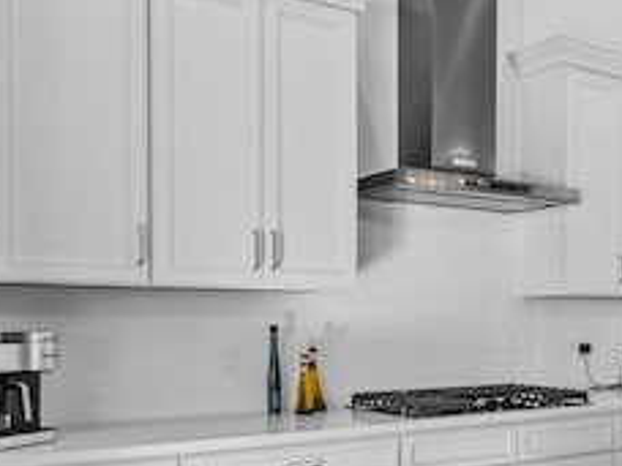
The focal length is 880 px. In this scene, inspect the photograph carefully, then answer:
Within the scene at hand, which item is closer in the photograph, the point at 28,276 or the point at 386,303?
the point at 28,276

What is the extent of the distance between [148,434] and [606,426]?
1.74 metres

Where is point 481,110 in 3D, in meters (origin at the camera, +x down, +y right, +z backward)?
(-0.48, 0.68, -3.46)

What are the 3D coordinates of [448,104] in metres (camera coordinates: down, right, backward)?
(-0.49, 0.54, -3.40)

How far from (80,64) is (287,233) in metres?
0.79

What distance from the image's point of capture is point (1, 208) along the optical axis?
2600mm

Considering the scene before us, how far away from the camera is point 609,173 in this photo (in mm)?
3724

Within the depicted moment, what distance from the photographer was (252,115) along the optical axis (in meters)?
2.99

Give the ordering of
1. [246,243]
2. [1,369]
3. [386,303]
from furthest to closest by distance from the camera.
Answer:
1. [386,303]
2. [246,243]
3. [1,369]

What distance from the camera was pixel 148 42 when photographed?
285 cm

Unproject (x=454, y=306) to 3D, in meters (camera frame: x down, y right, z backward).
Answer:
(0.32, 0.62, -3.69)

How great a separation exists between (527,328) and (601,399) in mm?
490

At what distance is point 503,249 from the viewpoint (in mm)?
3835

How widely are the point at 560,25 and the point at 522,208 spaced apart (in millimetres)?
1032

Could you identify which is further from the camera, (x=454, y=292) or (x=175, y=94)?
(x=454, y=292)

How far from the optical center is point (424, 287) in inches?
143

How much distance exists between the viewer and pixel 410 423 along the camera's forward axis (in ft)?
9.38

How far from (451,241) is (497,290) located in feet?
1.11

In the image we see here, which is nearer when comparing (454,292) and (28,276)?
(28,276)

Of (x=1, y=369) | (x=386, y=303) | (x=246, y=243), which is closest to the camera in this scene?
(x=1, y=369)

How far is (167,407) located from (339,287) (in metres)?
0.71

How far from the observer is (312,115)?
3104 mm

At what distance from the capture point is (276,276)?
2981 millimetres
